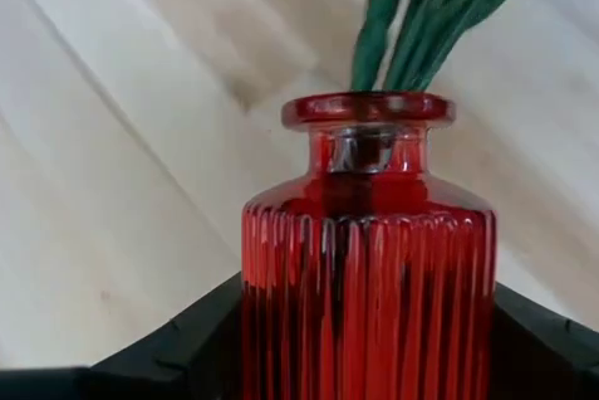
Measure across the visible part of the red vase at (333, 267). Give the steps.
Physical size ≈ 4.7 cm
Opposite edges: (242, 267), (494, 267)
Size in the image = 494 - 242 = 252 px
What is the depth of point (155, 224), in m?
0.174
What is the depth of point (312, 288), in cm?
6.9
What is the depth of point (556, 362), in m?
0.062
